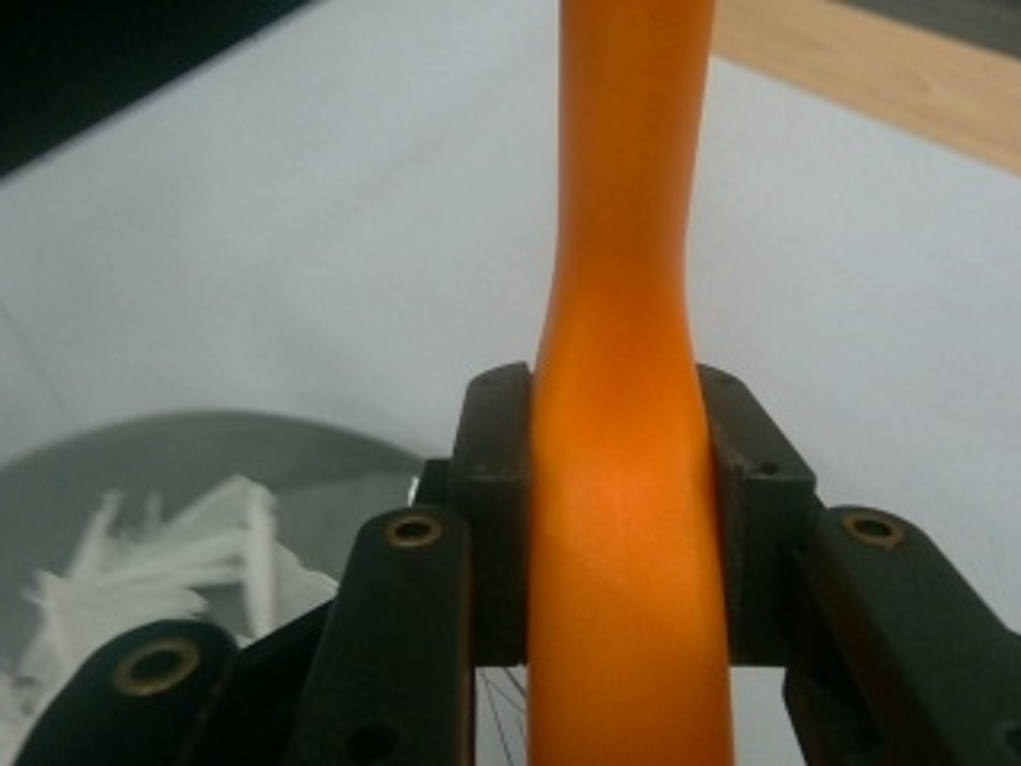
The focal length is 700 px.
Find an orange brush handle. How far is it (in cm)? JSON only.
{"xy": [630, 703], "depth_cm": 6.6}
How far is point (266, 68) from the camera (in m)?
0.346
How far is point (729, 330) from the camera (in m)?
0.228
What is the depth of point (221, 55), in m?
0.389
